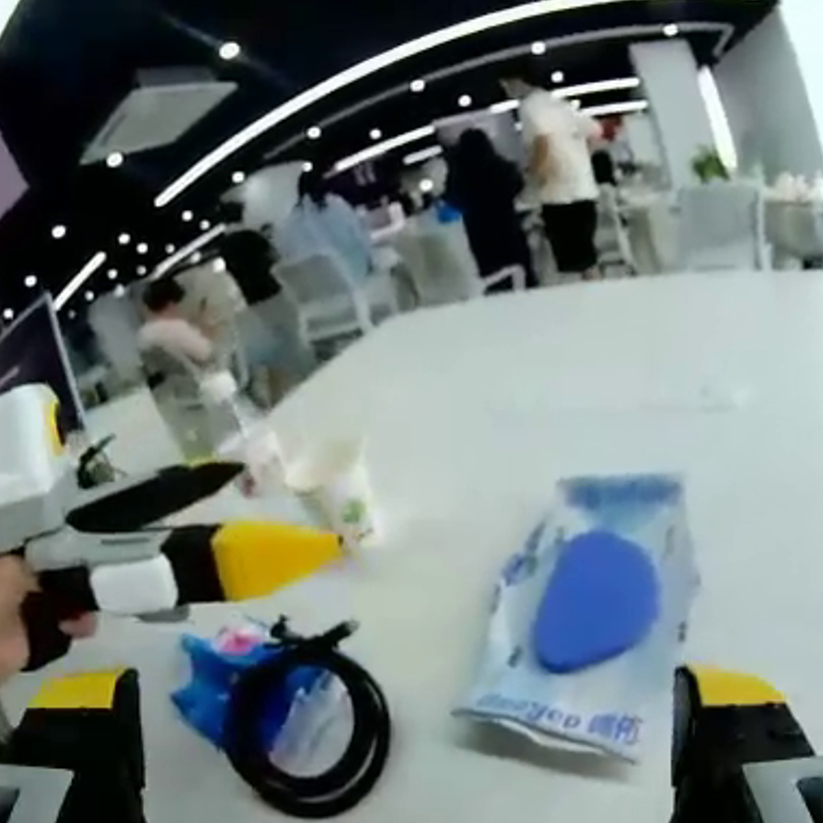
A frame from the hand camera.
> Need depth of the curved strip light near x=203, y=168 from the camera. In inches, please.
roughly 144.7 in
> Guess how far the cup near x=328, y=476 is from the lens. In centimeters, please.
roughly 38.8 cm
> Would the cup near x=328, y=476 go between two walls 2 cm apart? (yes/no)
no
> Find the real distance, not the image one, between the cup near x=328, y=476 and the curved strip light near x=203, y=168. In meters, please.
roughly 4.983 m
